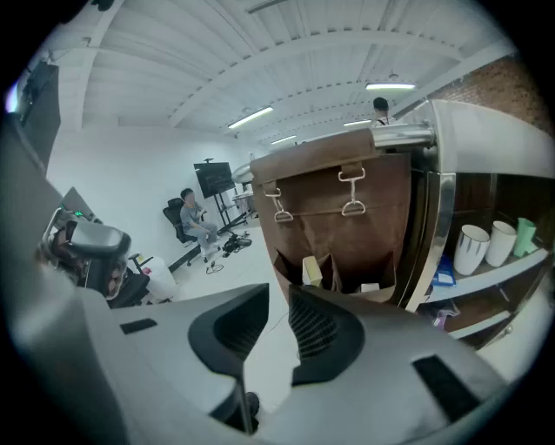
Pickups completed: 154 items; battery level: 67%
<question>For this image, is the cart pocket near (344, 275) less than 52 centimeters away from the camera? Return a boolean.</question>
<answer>True</answer>
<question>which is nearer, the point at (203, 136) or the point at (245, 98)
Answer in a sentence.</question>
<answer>Between the point at (203, 136) and the point at (245, 98), the one more in the foreground is the point at (245, 98).</answer>
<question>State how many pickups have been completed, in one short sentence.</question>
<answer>154 items have been picked up.</answer>
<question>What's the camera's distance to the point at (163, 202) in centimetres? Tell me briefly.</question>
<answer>The depth of the point at (163, 202) is 195 centimeters.</answer>
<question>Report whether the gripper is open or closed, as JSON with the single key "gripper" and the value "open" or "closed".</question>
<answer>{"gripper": "open"}</answer>
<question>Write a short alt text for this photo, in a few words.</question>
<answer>Gripper facing a hanging bag in a white room</answer>
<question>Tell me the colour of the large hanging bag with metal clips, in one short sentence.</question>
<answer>The hanging bag is brown.</answer>
